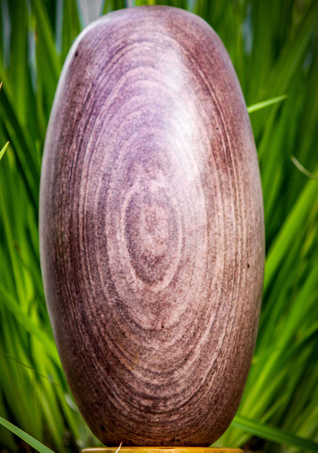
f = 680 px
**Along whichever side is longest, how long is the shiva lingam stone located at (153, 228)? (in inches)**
About 10.7 inches

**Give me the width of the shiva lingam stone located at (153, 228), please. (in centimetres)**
About 13.4 centimetres

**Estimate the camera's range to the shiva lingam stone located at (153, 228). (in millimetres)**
About 404 millimetres

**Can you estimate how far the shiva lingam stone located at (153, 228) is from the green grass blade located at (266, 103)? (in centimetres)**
About 17.4 centimetres

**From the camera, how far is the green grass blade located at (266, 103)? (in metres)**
About 0.522 metres

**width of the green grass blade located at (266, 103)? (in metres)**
About 0.004 metres

